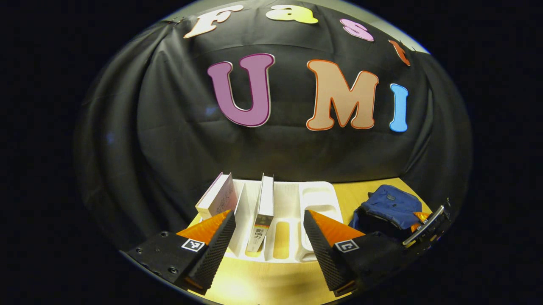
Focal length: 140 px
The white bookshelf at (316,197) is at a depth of 0.336m.
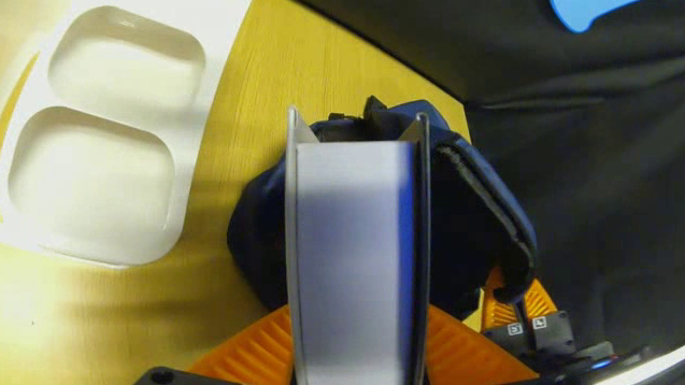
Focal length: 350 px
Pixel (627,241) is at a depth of 0.716m.
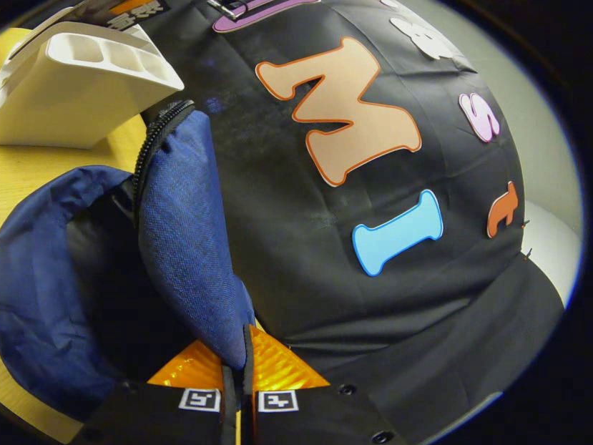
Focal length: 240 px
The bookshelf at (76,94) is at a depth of 0.106m.
